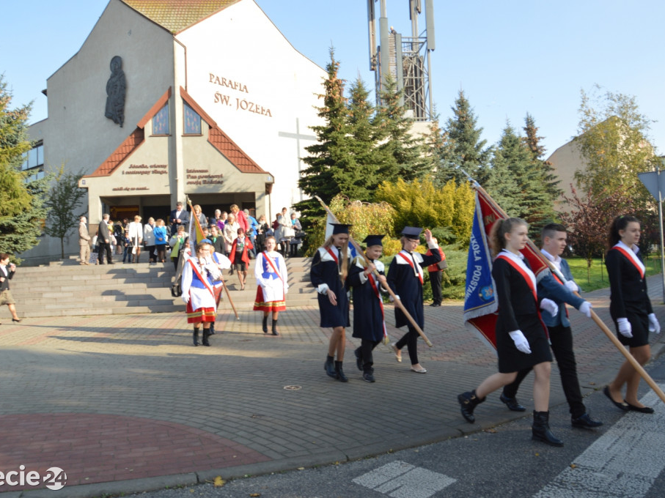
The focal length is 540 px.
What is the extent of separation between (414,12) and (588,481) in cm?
5420

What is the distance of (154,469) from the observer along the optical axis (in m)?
3.93

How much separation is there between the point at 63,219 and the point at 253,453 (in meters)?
29.7

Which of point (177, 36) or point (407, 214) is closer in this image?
point (407, 214)

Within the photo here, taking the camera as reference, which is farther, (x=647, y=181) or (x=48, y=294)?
(x=48, y=294)

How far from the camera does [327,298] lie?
698cm

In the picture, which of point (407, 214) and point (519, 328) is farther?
point (407, 214)

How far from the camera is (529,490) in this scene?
3.59m

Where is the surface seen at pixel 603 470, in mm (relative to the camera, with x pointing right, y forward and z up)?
(1911, 3902, -1568)

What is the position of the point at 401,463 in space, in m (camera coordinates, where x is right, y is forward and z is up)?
(0.52, 4.16, -1.63)

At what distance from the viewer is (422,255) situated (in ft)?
24.7

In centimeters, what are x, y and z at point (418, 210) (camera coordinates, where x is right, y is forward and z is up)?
(307, 1958, 138)

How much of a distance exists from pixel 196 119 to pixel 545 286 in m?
27.6

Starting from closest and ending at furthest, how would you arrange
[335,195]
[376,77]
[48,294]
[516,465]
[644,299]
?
[516,465]
[644,299]
[48,294]
[335,195]
[376,77]

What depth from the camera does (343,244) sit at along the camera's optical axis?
273 inches

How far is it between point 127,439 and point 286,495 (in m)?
1.80

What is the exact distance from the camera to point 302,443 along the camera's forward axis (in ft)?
14.8

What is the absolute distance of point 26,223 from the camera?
25249 millimetres

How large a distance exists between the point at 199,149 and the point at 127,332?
19.0m

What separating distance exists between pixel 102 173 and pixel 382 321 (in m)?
25.8

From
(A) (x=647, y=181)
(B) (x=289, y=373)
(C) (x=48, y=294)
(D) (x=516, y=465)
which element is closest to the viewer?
(D) (x=516, y=465)

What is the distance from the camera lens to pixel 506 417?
17.1 feet

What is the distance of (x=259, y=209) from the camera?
96.4 ft
